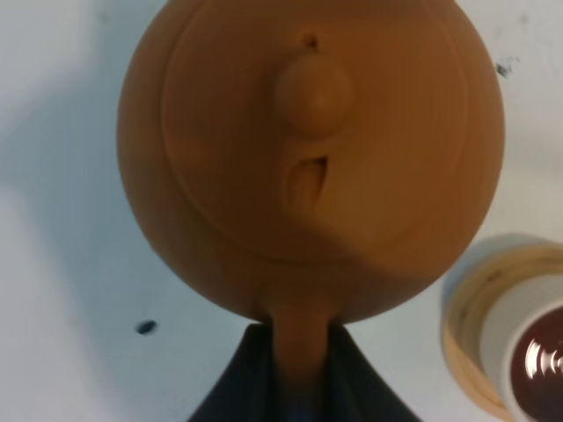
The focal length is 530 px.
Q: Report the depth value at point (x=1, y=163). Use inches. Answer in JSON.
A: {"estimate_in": 9.5}
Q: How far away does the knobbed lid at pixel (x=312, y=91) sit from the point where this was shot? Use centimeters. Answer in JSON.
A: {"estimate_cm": 9.5}
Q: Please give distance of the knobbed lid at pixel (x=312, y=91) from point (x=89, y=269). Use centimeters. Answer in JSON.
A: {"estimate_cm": 17.8}
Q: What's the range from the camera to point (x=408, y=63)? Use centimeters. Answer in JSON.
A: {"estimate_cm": 10.1}
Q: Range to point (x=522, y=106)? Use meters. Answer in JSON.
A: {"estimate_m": 0.208}
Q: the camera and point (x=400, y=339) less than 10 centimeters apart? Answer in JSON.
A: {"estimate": false}
